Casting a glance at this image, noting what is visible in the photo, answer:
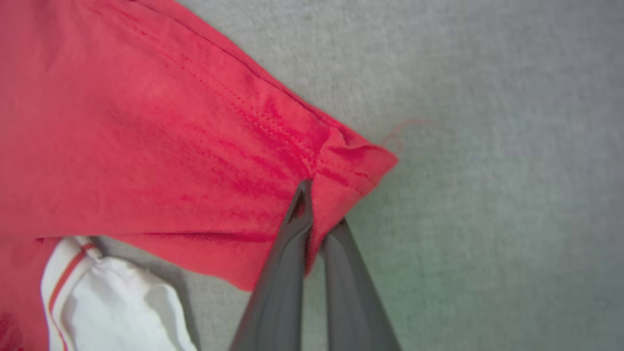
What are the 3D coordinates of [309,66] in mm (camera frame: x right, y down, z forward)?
(-1, -45, 102)

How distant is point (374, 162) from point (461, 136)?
36mm

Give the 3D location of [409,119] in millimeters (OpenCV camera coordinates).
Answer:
(40, -21, 96)

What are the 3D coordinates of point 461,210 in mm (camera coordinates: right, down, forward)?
(60, 16, 94)

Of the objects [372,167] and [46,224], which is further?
[46,224]

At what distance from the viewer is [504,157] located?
0.300 feet

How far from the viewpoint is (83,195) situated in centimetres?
11.6

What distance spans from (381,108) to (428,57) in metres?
0.028

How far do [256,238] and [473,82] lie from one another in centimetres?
11.0

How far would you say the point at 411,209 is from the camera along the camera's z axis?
0.097 meters

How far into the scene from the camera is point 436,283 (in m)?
0.096

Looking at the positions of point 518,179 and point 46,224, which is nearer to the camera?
point 518,179

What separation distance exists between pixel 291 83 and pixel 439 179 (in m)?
0.073

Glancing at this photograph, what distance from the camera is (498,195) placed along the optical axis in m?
0.092

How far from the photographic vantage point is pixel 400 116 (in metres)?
0.097

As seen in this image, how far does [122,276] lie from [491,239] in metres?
0.165

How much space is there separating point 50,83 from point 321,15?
143 millimetres

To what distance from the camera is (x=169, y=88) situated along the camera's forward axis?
4.26 inches

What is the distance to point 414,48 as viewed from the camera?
3.80 inches

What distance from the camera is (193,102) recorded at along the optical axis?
0.106 meters
